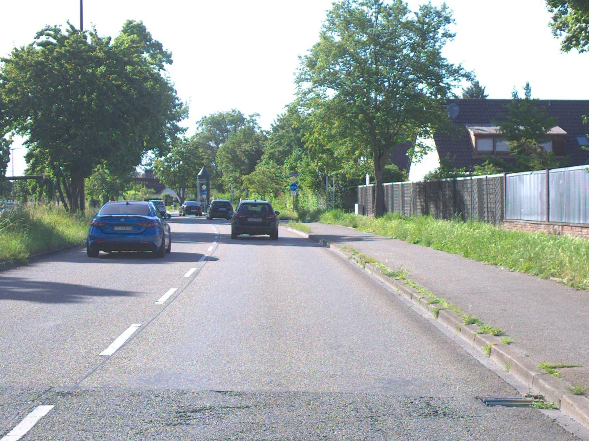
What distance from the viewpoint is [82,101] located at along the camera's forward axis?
162ft

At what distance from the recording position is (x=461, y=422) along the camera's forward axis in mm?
9100

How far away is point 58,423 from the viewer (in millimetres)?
8681

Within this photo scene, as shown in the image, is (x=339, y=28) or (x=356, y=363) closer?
(x=356, y=363)

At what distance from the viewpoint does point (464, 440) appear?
8.39 m

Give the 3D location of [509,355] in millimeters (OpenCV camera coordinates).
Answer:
(2045, 1283, 12024)

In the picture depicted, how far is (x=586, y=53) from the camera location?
1587cm

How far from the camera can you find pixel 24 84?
50.3 meters

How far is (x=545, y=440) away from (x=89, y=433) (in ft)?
10.1

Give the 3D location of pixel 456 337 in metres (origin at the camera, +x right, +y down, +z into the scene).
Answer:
(1.89, 1.35, 14.71)

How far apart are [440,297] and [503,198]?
29216 millimetres

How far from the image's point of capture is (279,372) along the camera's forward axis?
11.4 m

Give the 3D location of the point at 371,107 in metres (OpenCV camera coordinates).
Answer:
(3.58, -5.19, 58.15)

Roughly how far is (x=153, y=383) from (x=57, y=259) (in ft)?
65.4

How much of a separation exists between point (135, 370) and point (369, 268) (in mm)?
17654

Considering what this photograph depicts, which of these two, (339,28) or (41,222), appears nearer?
(41,222)

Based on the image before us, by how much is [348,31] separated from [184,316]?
44110 mm

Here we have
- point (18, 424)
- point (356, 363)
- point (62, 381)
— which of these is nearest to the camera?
point (18, 424)

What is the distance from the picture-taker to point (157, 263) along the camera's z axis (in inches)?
1154

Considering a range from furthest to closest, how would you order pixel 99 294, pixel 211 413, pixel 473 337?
pixel 99 294, pixel 473 337, pixel 211 413

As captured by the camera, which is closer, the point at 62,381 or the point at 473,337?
the point at 62,381

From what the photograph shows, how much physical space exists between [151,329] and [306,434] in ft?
21.7

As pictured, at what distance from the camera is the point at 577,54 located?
1593cm
